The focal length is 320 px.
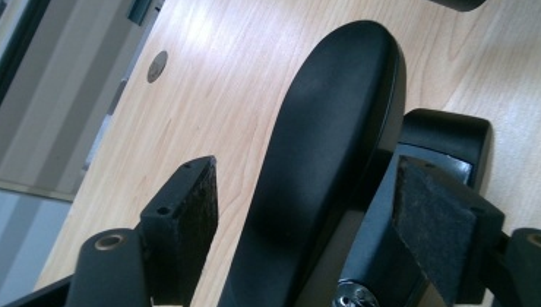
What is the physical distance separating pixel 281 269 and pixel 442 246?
42mm

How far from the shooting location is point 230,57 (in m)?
0.325

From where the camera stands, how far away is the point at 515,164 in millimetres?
140

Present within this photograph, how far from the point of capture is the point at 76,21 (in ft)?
4.141

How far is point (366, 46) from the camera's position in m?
0.082

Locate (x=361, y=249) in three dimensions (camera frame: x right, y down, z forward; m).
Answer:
(0.047, 0.049, 0.160)

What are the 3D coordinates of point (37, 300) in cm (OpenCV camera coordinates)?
(-4.5, 2.8, 6.0)

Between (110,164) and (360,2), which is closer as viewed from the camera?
(360,2)

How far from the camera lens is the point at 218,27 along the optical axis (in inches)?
14.32

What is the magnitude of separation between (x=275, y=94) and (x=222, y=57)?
0.105 meters

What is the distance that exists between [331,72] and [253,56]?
0.221 m

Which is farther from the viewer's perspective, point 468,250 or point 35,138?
point 35,138

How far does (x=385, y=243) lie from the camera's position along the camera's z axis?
153mm

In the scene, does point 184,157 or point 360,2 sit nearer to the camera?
point 360,2

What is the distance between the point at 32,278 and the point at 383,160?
5.341ft

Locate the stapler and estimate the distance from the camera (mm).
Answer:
(320, 167), 88 mm

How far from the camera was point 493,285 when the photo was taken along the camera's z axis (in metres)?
0.065

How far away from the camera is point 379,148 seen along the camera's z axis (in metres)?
0.077
